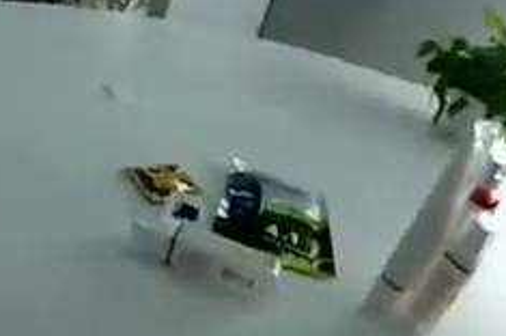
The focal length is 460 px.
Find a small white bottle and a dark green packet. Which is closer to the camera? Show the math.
Small white bottle: at (199, 242), depth ≈ 34.8 cm
Dark green packet: at (274, 222), depth ≈ 45.0 cm
Compare the depths: 34.8 < 45.0
Closer to the camera: small white bottle
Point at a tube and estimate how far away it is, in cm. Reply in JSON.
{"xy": [420, 233], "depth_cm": 34.5}
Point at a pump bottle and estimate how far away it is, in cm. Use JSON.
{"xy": [472, 233], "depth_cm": 32.3}
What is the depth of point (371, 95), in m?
1.15
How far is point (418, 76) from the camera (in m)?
2.75
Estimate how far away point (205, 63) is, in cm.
87.1
